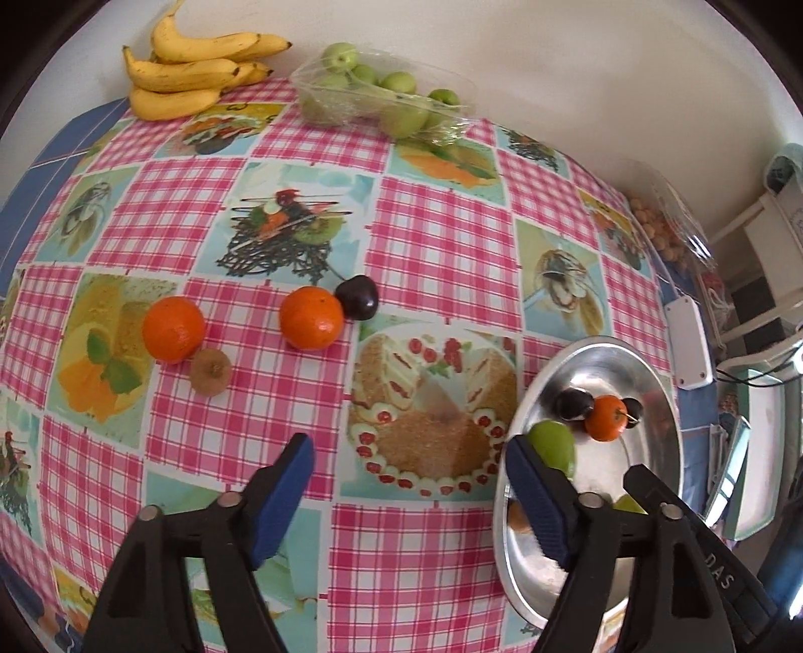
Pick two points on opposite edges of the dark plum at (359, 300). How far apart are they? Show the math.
Physical size ≈ 2.7 cm
Opposite edges: (349, 278), (369, 319)
Size in pixels = √((369 − 349)² + (319 − 278)²) = 46 px
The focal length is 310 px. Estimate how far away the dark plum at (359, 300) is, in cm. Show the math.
Depth = focal length × physical size / size in pixels = 310 × 2.7 / 46 = 18.2 cm
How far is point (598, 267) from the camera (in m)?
0.272
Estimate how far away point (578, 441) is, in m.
0.205
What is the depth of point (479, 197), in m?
0.248
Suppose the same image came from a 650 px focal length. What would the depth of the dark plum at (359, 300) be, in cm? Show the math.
Depth = focal length × physical size / size in pixels = 650 × 2.7 / 46 = 38.2 cm
